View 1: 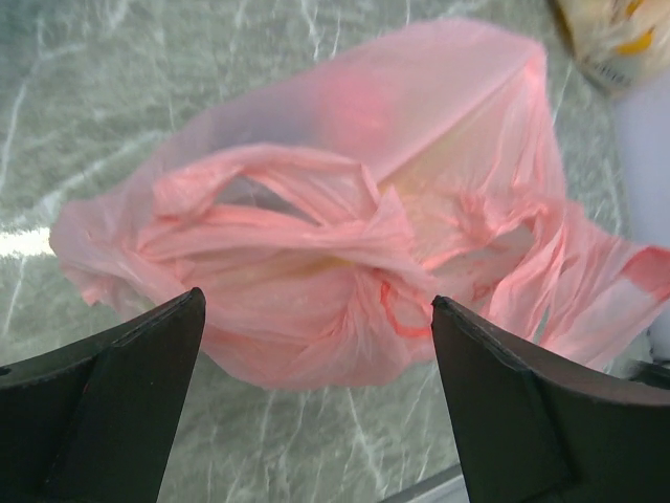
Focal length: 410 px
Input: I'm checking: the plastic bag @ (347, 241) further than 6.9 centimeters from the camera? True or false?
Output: True
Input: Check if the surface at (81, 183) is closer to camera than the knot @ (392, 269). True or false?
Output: False
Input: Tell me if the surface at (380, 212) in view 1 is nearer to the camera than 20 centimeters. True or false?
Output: True
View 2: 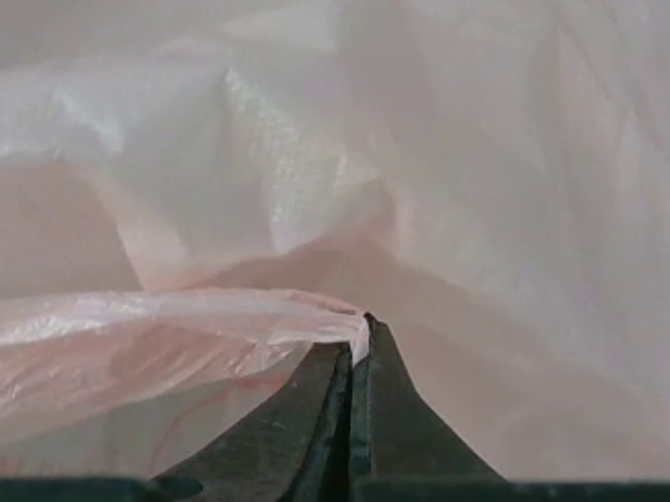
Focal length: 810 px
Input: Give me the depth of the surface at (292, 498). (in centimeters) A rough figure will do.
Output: About 7 centimeters
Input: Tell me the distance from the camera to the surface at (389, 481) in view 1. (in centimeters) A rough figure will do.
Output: About 35 centimeters
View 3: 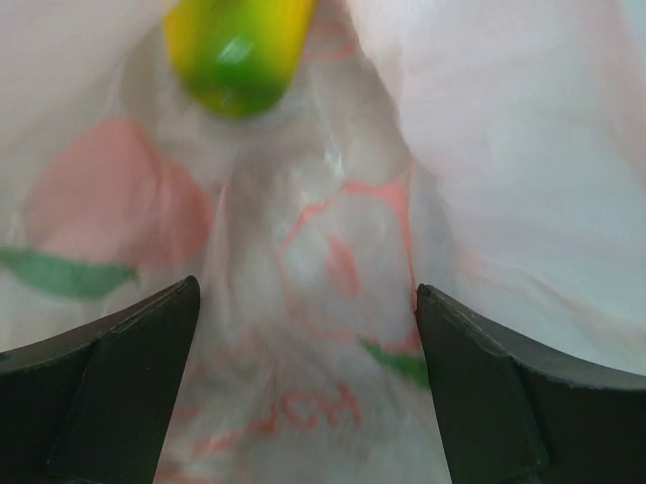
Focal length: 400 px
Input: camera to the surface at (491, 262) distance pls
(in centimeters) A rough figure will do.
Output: About 16 centimeters
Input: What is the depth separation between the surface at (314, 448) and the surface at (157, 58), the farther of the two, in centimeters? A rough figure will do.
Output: About 3 centimeters
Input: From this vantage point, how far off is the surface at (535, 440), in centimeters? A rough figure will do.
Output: About 7 centimeters
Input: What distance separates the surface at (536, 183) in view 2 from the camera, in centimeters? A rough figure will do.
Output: About 23 centimeters
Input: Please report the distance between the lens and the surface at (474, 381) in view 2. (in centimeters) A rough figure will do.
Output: About 22 centimeters
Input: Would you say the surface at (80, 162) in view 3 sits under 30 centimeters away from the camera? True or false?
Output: True
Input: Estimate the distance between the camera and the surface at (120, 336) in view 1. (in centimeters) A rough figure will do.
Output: About 10 centimeters
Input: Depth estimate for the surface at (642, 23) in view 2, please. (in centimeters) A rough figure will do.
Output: About 25 centimeters
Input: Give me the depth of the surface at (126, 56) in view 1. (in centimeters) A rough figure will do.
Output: About 28 centimeters
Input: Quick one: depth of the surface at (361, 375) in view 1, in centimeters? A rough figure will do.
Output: About 19 centimeters
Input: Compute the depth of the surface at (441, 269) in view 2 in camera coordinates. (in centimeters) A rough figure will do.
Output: About 22 centimeters
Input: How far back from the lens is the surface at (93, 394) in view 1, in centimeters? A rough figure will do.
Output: About 8 centimeters
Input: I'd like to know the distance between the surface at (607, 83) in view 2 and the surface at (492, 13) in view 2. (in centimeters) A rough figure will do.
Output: About 4 centimeters
